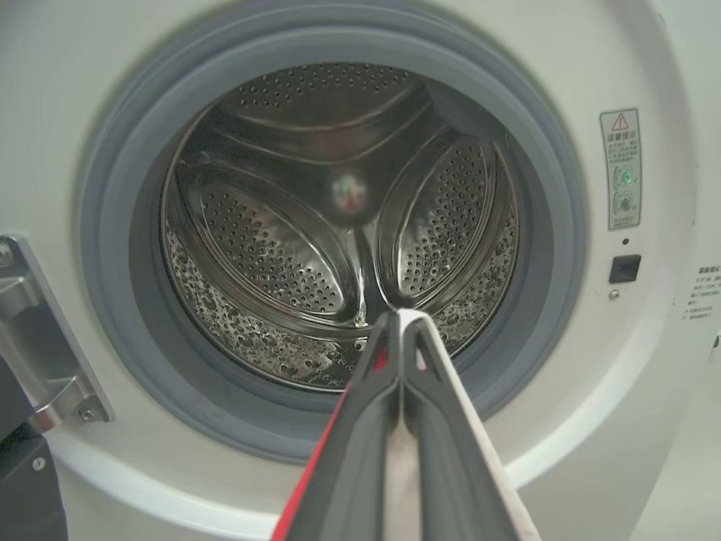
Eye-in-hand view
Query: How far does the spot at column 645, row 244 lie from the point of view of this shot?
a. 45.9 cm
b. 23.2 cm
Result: b. 23.2 cm
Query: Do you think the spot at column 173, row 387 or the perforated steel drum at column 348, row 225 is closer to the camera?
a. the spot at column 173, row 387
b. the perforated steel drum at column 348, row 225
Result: a. the spot at column 173, row 387
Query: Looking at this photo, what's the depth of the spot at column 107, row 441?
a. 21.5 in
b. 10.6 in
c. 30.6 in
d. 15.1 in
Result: b. 10.6 in
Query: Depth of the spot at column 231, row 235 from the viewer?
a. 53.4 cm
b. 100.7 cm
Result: a. 53.4 cm
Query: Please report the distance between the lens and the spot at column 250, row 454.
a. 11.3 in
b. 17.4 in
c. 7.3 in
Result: a. 11.3 in
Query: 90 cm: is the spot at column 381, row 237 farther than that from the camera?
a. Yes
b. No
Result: b. No
